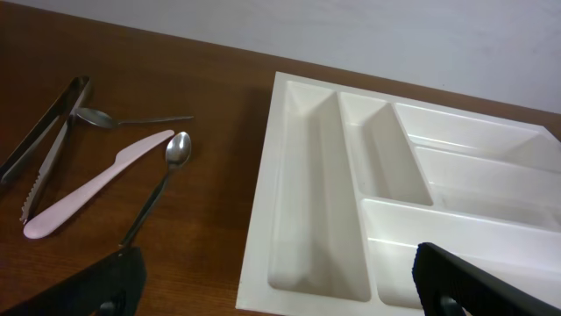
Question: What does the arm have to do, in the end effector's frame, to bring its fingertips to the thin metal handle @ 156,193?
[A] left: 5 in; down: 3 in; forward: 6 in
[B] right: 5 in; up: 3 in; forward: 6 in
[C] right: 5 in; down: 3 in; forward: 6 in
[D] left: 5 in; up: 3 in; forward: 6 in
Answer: A

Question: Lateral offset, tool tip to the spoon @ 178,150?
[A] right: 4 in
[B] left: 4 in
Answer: B

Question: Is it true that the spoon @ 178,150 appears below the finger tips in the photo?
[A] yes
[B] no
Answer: B

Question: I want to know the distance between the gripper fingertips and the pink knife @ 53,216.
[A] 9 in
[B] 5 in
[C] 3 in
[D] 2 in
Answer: A

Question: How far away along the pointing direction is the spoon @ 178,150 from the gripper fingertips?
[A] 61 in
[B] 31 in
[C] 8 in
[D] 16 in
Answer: C

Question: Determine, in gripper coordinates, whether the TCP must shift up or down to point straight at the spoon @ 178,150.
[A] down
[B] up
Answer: A

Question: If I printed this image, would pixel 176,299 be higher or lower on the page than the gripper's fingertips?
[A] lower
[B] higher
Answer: A

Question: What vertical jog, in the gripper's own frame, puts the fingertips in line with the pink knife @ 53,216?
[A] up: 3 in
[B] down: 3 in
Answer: B

